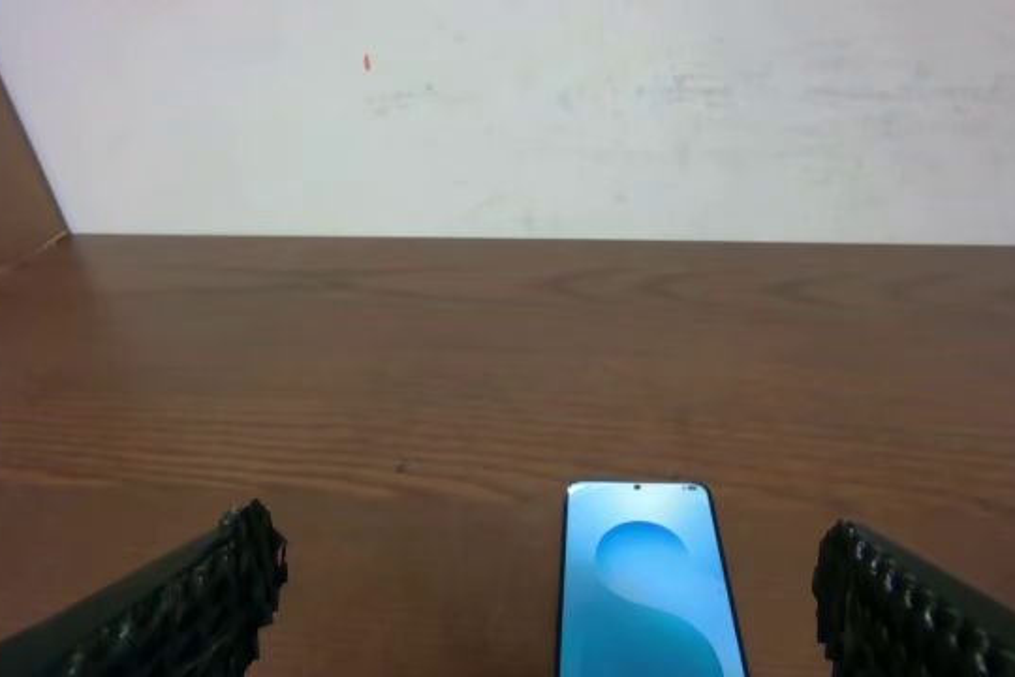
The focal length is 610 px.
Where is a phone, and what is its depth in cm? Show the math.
Location: (649, 623)
Edge pixels: (562, 579), (728, 579)
Size in pixels = 728 - 562 = 166 px
Actual size ~ 7.4 cm
Depth = focal length * actual size / size in pixels = 610 * 7.4 / 166 = 27.2 cm
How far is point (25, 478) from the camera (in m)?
0.341
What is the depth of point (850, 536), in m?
0.087
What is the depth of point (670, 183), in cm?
57.6
